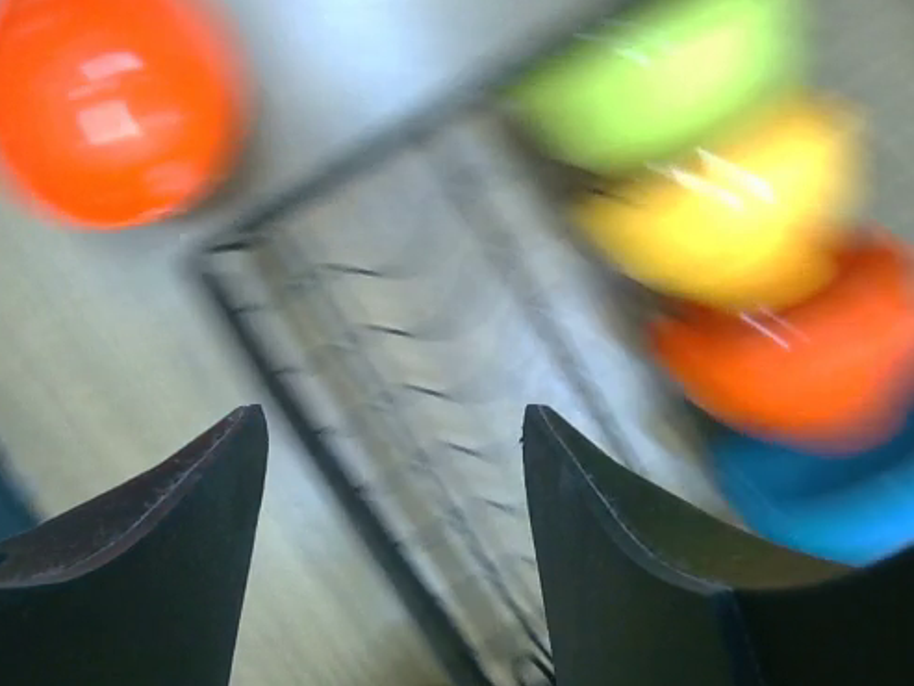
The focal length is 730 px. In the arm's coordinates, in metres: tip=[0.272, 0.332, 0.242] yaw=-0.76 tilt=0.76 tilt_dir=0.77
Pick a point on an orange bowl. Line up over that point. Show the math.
Orange bowl: pixel (106, 80)
Where the gripper would land: (393, 315)
Offset right in the image ~ -0.122 m
Offset up in the image ~ 0.109 m
Image right, in the arm's axes = (cos(yaw), sin(yaw)) = (cos(-0.76), sin(-0.76)) = (0.725, -0.689)
Image up, in the arm's axes = (-sin(yaw), cos(yaw)) = (0.689, 0.725)
Move = offset right * image right + offset up * image up = -0.122 * (0.725, -0.689) + 0.109 * (0.689, 0.725) = (-0.013, 0.163) m
Target = tip + move = (0.272, 0.332) + (-0.013, 0.163) = (0.259, 0.495) m
Length of the move = sqrt((-0.013)**2 + 0.163**2) = 0.164 m
Already lined up (within 0.02 m)? 0.164 >= 0.02, so no
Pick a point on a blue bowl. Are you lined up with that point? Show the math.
Blue bowl: pixel (851, 508)
Where the gripper would land: (393, 315)
Offset right in the image ~ 0.182 m
Offset up in the image ~ -0.070 m
Image right, in the arm's axes = (cos(yaw), sin(yaw)) = (cos(-0.76), sin(-0.76)) = (0.725, -0.689)
Image up, in the arm's axes = (-sin(yaw), cos(yaw)) = (0.689, 0.725)
Move = offset right * image right + offset up * image up = 0.182 * (0.725, -0.689) + (-0.070) * (0.689, 0.725) = (0.084, -0.176) m
Target = tip + move = (0.272, 0.332) + (0.084, -0.176) = (0.356, 0.156) m
Length of the move = sqrt(0.084**2 + (-0.176)**2) = 0.195 m
Lined up (within 0.02 m)? 0.195 >= 0.02, so no
